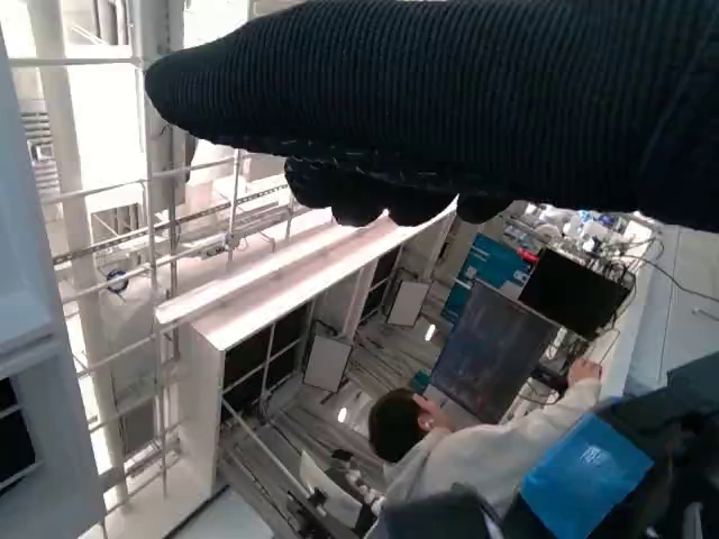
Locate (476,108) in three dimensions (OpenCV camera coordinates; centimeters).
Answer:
(1.5, -2.0, 5.8)

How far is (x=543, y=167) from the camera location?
58mm

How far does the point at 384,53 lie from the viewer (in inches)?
2.37

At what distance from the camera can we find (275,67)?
68 millimetres

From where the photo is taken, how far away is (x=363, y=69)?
0.203ft

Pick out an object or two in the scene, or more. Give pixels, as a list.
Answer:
- screen [494,354]

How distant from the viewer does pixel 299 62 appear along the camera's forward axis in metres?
0.07

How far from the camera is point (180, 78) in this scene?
78 mm

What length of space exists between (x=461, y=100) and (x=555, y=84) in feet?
0.04

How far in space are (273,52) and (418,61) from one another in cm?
2.3

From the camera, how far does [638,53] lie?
49 millimetres

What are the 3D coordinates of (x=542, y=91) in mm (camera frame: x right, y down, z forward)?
(22, -21, 54)

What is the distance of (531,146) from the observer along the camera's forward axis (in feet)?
0.19

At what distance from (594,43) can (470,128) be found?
16 mm
